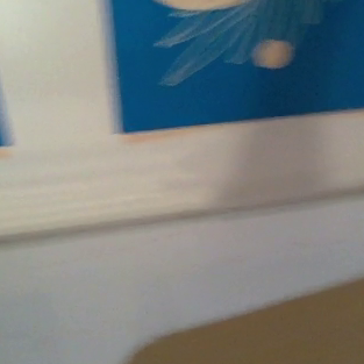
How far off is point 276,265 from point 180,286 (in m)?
0.116

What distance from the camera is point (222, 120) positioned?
0.566 m

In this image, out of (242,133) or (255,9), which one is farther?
(242,133)

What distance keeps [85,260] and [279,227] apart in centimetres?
24.9

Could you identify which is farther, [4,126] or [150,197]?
[150,197]

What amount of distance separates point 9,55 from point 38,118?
0.077 meters

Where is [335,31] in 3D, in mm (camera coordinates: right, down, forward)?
(182, -178, 521)

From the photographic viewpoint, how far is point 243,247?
57.2 centimetres

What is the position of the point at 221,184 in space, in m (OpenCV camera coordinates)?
(0.054, 0.003, 0.624)

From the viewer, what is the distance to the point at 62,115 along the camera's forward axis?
52.8 centimetres

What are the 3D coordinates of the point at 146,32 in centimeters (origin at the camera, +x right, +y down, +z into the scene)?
(-3.9, -16.1, 48.7)

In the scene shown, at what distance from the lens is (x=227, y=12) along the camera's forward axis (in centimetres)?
48.8

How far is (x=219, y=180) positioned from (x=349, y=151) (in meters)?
0.190

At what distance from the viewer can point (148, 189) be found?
607mm

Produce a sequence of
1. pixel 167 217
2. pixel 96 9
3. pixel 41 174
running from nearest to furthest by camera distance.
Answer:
pixel 96 9
pixel 41 174
pixel 167 217

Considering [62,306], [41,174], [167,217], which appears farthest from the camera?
[167,217]

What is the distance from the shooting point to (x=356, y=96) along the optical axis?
580 millimetres

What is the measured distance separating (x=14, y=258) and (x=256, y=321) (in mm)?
297

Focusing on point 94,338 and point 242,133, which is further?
point 242,133

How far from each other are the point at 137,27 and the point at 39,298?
1.031 ft

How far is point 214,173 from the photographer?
0.612 m

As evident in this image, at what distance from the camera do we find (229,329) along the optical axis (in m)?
0.479

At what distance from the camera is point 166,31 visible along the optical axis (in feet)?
1.605
